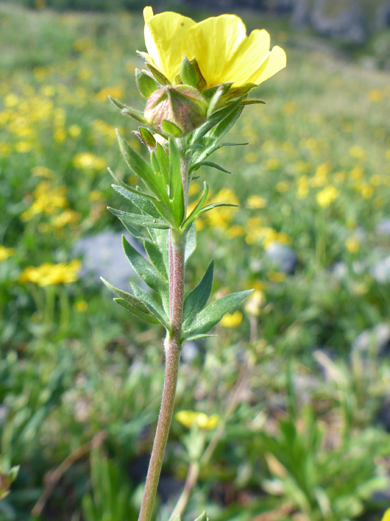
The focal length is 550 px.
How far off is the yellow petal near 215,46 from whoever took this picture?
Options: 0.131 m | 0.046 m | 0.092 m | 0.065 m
0.092 m

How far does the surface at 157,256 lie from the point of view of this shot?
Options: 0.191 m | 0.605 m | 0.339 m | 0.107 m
0.107 m

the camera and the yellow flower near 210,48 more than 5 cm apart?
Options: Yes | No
Yes

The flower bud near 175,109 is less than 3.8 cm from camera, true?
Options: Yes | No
No

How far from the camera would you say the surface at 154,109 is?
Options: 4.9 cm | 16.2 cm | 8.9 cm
8.9 cm

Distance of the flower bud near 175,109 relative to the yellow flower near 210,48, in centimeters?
1.4 cm

